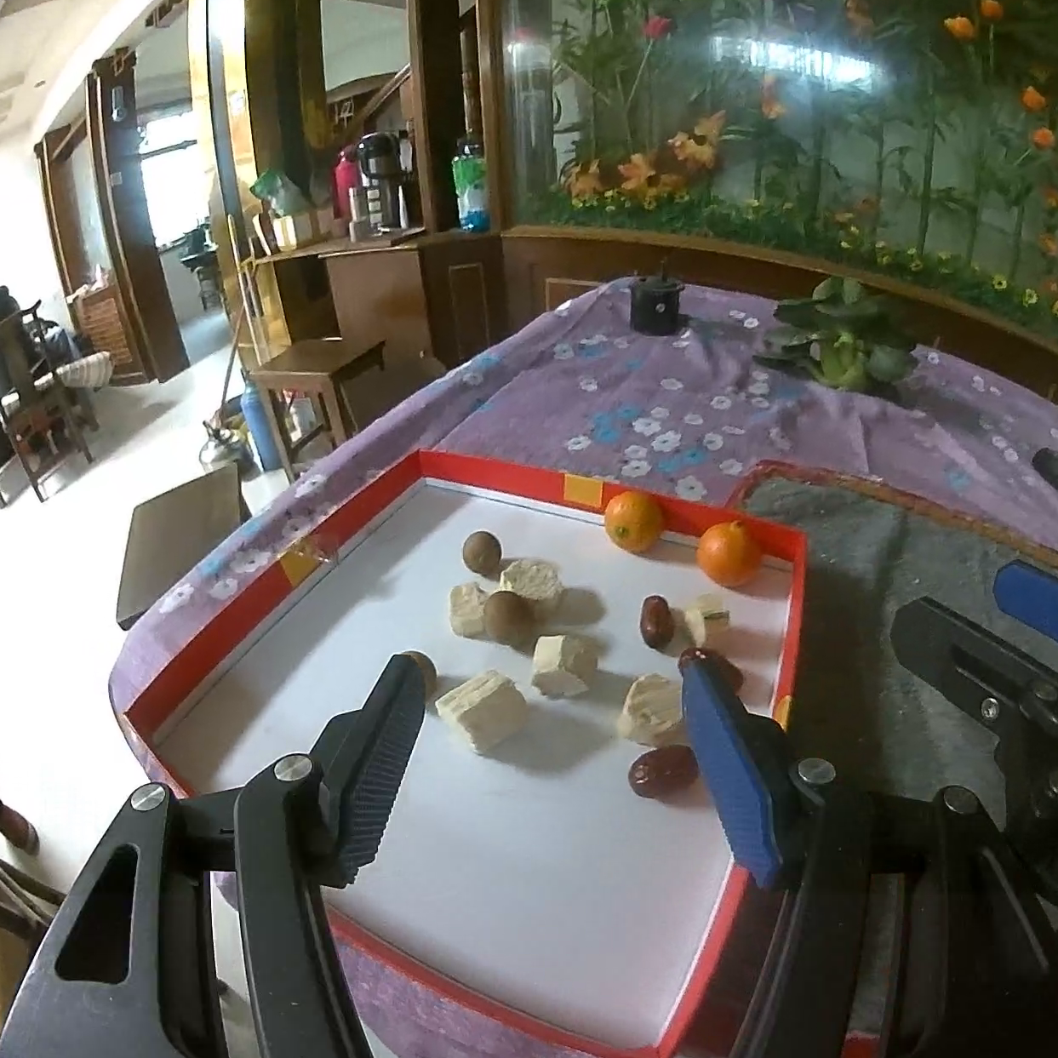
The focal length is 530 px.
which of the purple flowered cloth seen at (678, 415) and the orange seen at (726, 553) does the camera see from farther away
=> the purple flowered cloth
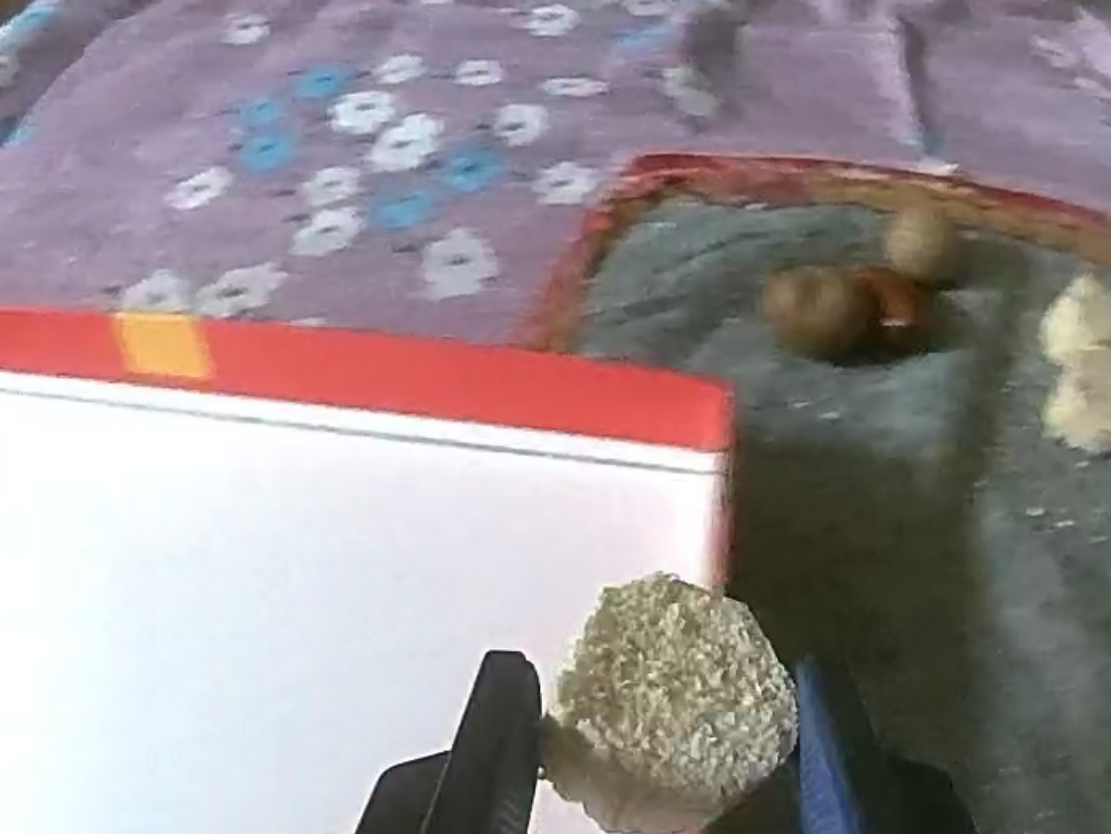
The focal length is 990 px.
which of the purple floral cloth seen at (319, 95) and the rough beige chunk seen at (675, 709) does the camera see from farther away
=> the purple floral cloth
